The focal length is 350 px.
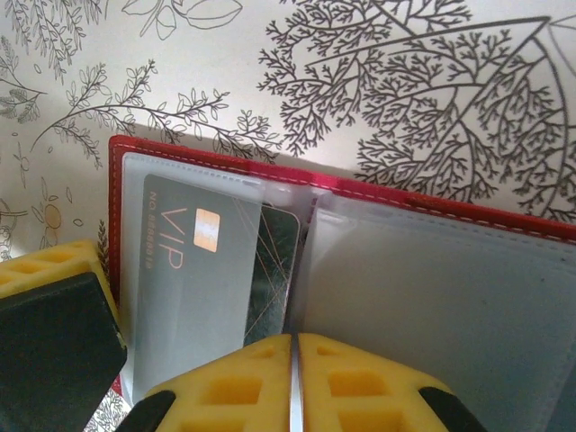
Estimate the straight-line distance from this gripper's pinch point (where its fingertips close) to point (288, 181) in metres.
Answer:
0.045

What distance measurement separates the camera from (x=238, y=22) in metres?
0.097

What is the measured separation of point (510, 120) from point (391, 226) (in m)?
0.032

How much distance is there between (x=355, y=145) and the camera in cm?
8.5

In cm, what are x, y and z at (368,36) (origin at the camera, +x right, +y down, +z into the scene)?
(1.8, -4.1, 8.1)

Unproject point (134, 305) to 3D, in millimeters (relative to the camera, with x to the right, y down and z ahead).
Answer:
(-60, 34, 134)

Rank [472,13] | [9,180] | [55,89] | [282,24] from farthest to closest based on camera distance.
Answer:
[9,180], [55,89], [282,24], [472,13]

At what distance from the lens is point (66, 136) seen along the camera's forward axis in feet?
0.471

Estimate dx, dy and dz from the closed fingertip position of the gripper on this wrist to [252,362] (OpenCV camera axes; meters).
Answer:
(-0.009, -0.005, -0.019)

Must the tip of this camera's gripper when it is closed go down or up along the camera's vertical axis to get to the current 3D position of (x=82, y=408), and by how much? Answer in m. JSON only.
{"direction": "down", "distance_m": 0.024}

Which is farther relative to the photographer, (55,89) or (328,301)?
(55,89)

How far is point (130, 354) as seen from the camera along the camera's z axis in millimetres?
140

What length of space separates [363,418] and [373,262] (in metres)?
0.035

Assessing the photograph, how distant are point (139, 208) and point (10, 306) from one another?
50 mm

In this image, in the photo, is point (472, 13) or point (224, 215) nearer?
point (472, 13)

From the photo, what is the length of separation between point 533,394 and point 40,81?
0.649ft

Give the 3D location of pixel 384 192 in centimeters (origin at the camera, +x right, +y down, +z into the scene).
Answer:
(2.2, -0.6, 8.2)

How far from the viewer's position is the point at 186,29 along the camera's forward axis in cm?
10.6

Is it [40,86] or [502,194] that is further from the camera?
[40,86]

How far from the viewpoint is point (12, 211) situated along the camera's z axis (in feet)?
0.573

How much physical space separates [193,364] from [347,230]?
76 millimetres

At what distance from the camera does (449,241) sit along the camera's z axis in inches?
2.98

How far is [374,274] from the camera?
0.279ft

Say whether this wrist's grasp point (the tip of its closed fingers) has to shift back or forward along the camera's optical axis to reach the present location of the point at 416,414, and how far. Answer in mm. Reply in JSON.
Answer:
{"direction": "back", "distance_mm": 37}

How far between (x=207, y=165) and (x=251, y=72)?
3.0 cm

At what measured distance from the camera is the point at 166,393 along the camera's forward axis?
2.48 inches

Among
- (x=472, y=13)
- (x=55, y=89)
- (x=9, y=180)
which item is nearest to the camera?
(x=472, y=13)
